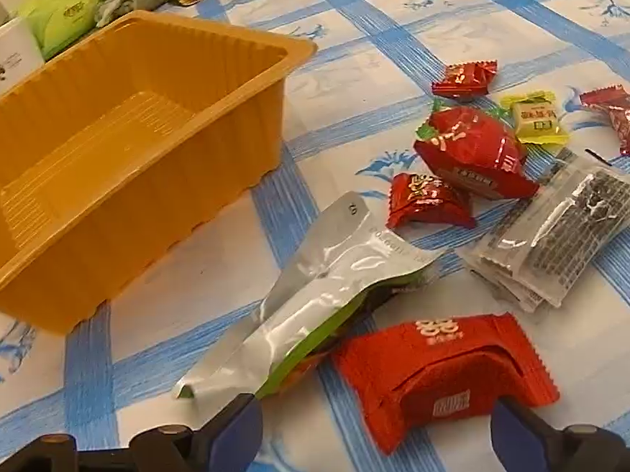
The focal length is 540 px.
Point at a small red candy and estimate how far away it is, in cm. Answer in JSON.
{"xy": [427, 200], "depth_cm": 23.2}
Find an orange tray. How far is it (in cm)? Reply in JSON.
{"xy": [124, 144], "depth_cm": 35.3}
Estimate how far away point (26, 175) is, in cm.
36.5
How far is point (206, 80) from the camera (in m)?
0.324
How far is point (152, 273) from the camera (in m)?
0.256
